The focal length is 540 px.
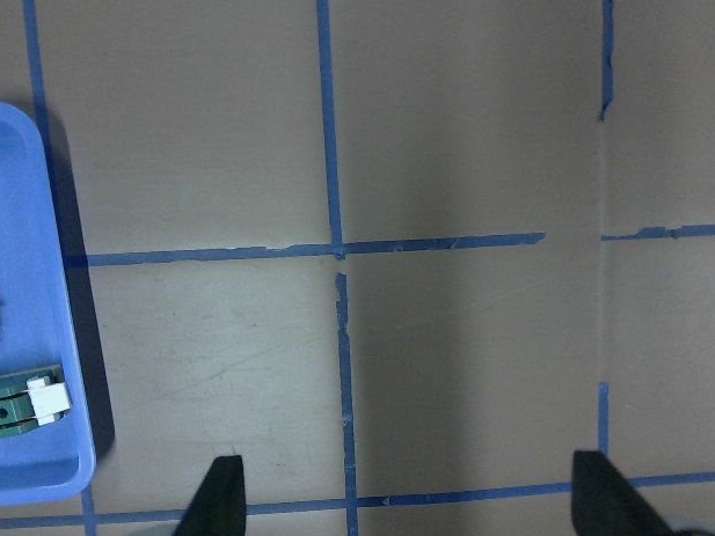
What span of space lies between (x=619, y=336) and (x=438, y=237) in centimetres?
19.6

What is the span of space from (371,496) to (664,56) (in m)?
0.470

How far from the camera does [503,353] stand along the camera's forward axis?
0.495 meters

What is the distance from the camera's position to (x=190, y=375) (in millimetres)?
485

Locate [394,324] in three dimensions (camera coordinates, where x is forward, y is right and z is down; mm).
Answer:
(485, 33, 51)

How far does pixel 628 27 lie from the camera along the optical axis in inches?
17.40

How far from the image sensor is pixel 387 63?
17.34 inches

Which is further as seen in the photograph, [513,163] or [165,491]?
[165,491]

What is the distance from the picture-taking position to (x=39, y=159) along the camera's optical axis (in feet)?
1.396

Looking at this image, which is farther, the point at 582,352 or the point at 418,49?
the point at 582,352

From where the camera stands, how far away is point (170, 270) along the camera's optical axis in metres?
0.467

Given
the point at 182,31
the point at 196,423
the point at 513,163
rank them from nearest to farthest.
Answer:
1. the point at 182,31
2. the point at 513,163
3. the point at 196,423

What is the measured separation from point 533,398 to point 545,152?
0.227 meters

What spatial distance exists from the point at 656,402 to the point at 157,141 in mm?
511

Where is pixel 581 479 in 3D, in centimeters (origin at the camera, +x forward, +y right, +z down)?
(13.1, 5.5, 5.2)

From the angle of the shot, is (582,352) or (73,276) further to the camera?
(582,352)

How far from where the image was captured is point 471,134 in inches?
17.88

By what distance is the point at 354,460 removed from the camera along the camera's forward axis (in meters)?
0.509

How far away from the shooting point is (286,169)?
1.489 feet

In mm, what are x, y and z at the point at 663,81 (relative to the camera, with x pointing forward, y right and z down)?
(452, 258, -158)

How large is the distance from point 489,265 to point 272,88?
0.777ft

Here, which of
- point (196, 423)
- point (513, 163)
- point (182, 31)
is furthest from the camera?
point (196, 423)

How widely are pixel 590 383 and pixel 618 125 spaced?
23.6 cm
